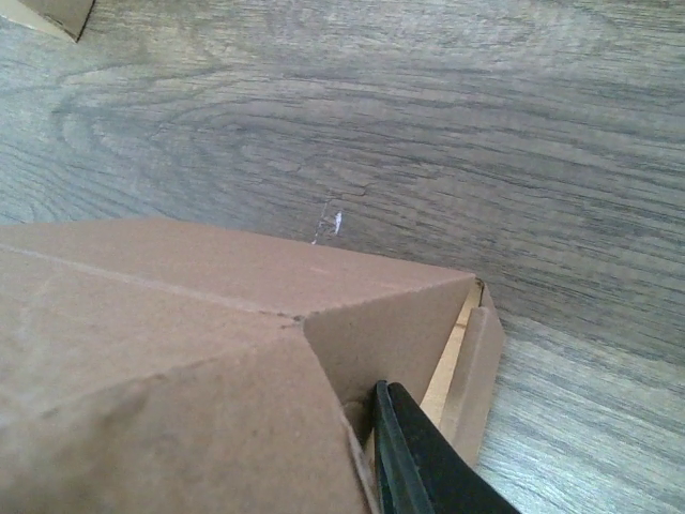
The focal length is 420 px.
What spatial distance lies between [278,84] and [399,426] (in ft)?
0.77

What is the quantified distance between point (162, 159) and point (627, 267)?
0.923 ft

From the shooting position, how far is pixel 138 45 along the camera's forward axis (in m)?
0.32

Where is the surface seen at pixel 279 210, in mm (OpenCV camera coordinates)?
(-35, -27, 244)

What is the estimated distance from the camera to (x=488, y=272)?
19.1cm

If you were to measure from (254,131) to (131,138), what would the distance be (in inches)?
4.46

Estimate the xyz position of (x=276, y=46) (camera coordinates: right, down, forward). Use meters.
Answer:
(-0.040, -0.132, 0.261)

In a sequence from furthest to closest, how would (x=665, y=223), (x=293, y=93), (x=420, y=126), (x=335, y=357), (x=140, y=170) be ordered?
(x=140, y=170), (x=293, y=93), (x=420, y=126), (x=665, y=223), (x=335, y=357)

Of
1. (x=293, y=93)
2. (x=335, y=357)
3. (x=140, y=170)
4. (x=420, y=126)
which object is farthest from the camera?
(x=140, y=170)

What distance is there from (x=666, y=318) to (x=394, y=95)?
0.525 feet

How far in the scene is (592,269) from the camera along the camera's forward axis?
174mm

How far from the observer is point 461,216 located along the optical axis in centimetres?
20.0

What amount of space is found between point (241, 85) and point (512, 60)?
0.16 metres

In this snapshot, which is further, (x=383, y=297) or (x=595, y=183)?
(x=595, y=183)

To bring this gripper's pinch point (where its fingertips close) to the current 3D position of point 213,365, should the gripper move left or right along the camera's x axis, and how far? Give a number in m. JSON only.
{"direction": "left", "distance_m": 0.019}

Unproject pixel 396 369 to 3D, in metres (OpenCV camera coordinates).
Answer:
(0.015, 0.030, 0.110)

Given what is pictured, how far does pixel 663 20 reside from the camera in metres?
0.17

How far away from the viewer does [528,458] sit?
0.17 m

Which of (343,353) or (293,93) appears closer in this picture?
(343,353)

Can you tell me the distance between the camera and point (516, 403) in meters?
0.18

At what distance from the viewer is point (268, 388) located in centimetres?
6.3

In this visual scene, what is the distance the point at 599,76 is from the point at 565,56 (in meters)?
0.02

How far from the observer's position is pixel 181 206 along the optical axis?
27.8cm

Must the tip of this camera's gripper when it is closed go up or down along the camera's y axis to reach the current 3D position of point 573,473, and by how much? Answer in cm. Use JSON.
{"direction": "down", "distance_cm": 5.3}

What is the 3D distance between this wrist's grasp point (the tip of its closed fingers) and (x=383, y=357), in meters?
0.01

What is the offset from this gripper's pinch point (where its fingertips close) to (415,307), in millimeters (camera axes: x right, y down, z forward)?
(19, -21, 18)
